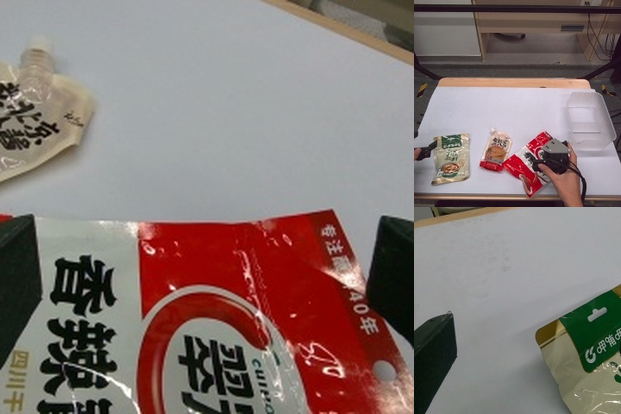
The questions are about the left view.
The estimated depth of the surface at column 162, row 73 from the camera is 10.9 in.
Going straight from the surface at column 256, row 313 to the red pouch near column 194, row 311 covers 1.1 in.
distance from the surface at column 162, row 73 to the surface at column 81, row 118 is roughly 3.5 in
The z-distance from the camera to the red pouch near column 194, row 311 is 6.3 in.
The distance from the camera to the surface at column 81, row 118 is 8.4 in.
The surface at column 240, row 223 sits 7.8 in from the camera.
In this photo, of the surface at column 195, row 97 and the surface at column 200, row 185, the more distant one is the surface at column 195, row 97.
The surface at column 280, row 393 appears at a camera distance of 5.7 in.
